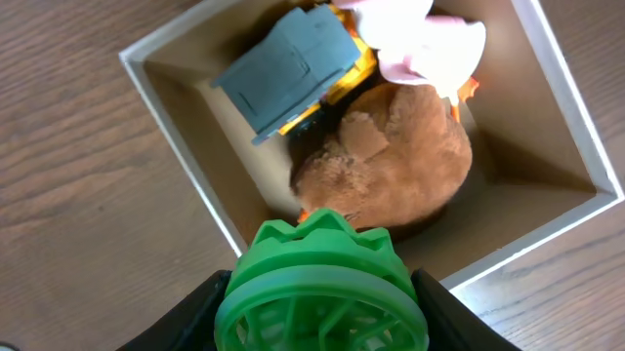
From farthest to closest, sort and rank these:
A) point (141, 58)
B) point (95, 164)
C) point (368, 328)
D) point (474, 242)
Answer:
point (95, 164)
point (474, 242)
point (141, 58)
point (368, 328)

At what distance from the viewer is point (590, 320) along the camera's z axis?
0.914ft

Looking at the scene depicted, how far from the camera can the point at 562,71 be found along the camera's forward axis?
0.152m

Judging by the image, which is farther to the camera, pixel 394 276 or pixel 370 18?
pixel 370 18

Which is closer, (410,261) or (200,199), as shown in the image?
(410,261)

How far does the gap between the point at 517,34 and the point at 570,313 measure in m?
0.258

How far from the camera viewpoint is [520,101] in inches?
7.33

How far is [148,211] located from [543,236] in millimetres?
273

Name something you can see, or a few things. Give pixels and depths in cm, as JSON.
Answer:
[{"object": "grey block toy", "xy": [284, 67], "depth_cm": 17.9}, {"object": "pink toy", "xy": [420, 44], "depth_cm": 18.0}, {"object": "green ridged toy", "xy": [322, 278], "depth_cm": 6.6}]

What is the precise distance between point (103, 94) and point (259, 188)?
0.468 feet

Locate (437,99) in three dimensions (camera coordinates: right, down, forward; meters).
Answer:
(0.071, -0.044, 0.184)

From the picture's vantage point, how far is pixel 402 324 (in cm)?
6.9

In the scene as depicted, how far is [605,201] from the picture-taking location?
6.38 inches

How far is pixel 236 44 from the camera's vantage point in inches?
8.09

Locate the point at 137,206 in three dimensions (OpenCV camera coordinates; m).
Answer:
(-0.146, 0.025, 0.258)

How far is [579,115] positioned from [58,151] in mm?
350

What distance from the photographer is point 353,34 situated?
0.184 metres

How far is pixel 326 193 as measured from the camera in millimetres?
192
